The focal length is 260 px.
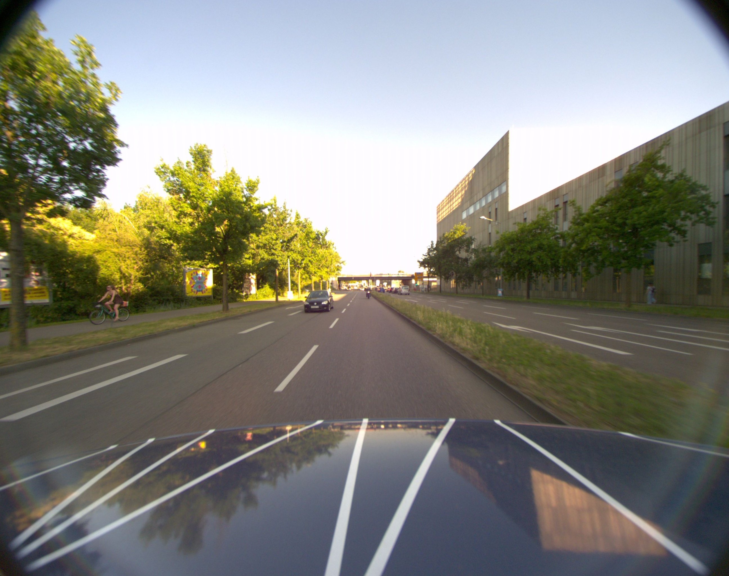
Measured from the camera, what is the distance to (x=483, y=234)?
50.5 metres

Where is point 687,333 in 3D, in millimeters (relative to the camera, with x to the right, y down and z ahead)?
(10922, 1446, 8702)

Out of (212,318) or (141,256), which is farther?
(141,256)

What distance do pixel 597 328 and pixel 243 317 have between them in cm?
1719

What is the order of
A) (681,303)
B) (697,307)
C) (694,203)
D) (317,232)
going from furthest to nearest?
1. (317,232)
2. (681,303)
3. (697,307)
4. (694,203)

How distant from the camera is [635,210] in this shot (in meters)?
15.6

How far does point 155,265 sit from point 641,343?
25.0 meters

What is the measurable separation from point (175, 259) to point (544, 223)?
31348 mm

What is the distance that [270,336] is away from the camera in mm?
9142

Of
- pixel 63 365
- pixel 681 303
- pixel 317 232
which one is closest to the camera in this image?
pixel 63 365

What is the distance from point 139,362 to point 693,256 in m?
32.1

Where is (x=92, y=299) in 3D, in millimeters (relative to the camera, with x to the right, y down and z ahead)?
(-18429, 587, 17230)

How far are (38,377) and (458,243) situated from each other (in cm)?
4426

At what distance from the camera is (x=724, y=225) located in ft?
56.3

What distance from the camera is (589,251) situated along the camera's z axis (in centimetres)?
1957

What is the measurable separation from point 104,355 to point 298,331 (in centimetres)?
546

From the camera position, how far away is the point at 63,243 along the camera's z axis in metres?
14.9

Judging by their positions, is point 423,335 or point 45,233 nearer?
point 423,335

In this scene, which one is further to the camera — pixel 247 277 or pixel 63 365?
pixel 247 277

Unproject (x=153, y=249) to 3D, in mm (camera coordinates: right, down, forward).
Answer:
(-14037, -2749, 16952)

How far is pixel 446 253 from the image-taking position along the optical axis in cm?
4604

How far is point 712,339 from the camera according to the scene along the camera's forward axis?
776 centimetres

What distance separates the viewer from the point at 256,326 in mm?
11650
